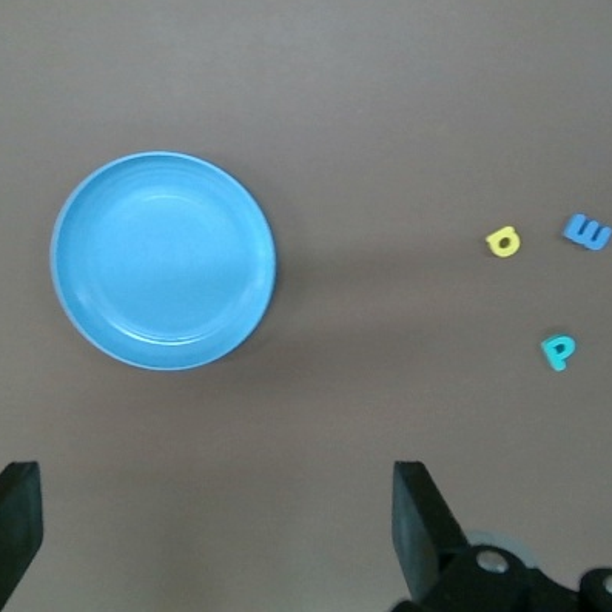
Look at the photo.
Can you tell whether the blue plate is broader than 3 inches?
a) No
b) Yes
b) Yes
Give the depth of the blue plate relative to the camera.
a) 5.0 inches
b) 21.4 inches
c) 10.4 inches
d) 44.1 inches
b) 21.4 inches
